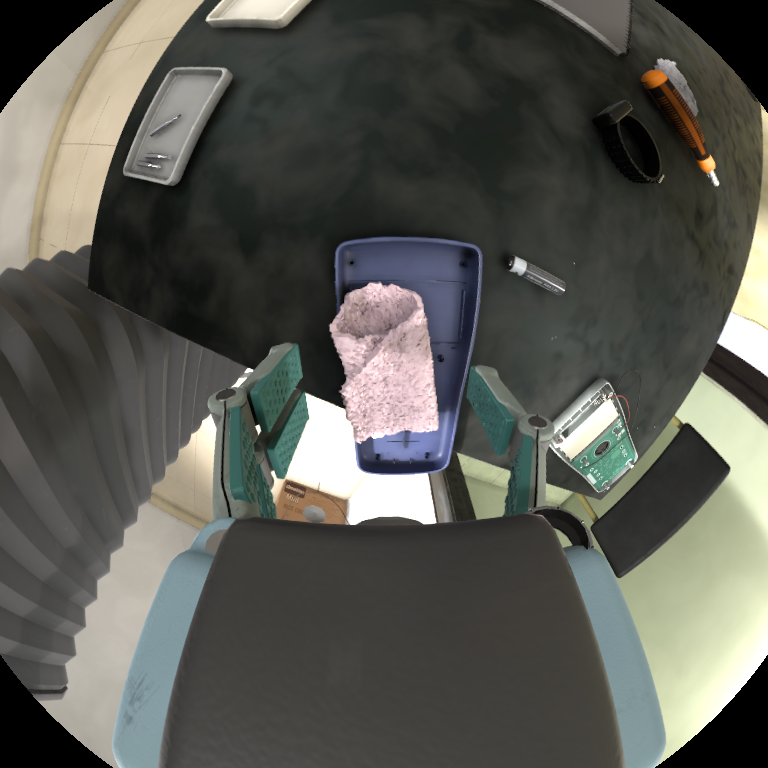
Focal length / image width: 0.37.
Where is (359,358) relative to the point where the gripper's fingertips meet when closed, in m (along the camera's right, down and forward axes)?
(-0.015, -0.019, 0.026)

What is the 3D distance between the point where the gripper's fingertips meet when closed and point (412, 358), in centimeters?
4.2

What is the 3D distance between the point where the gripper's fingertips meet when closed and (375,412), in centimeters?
5.3

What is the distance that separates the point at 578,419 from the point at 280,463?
0.795ft

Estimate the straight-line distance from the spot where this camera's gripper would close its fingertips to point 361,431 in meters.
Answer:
0.059

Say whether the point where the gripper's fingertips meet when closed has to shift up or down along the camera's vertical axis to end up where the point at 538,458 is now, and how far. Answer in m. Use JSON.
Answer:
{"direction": "down", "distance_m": 0.019}

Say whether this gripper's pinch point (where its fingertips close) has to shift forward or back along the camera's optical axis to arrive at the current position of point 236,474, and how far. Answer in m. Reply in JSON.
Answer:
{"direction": "back", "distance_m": 0.075}

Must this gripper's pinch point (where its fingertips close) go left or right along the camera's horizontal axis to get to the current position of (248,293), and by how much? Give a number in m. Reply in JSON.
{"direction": "left", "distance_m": 0.090}

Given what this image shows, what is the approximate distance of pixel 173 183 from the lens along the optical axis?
11.6cm

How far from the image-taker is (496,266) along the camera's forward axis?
0.159 meters

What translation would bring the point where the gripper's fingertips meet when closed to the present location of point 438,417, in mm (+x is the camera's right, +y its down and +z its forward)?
(40, 21, 79)

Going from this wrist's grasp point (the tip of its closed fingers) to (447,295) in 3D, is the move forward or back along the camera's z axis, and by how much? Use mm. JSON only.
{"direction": "forward", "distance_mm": 35}

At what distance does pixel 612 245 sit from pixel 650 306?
0.077 meters

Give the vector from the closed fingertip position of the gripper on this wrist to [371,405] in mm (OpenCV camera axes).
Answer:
(-9, 9, 48)

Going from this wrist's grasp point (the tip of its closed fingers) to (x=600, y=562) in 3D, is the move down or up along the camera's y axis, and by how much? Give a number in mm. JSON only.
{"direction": "down", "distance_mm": 26}

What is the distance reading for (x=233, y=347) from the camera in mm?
183

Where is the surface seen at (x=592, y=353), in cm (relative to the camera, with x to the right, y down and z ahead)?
(17.1, -2.5, 18.8)

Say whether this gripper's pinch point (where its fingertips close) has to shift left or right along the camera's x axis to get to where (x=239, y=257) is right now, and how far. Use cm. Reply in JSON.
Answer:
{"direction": "left", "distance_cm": 9.4}

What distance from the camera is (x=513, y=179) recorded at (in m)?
0.130

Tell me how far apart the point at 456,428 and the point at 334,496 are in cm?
138.4
